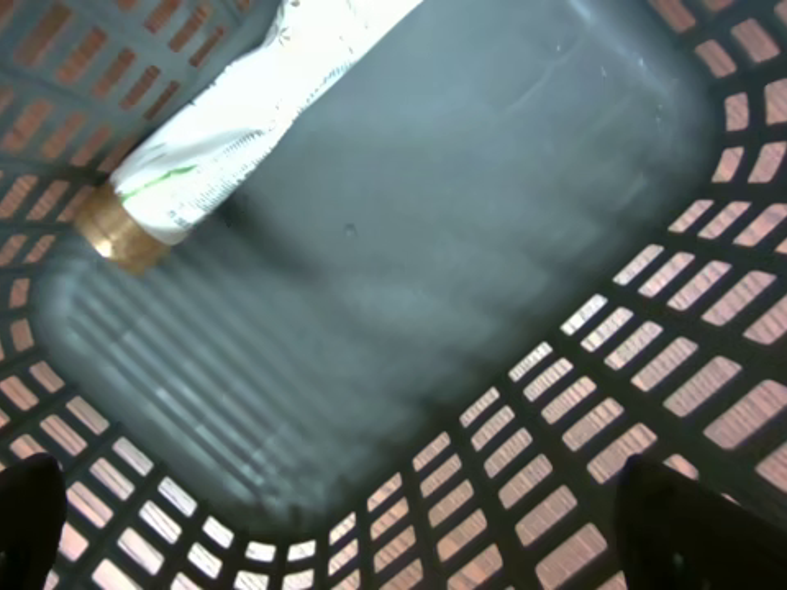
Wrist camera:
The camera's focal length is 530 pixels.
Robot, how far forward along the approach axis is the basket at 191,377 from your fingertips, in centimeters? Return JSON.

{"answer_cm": 20}

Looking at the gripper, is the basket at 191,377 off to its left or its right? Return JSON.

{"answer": "left"}

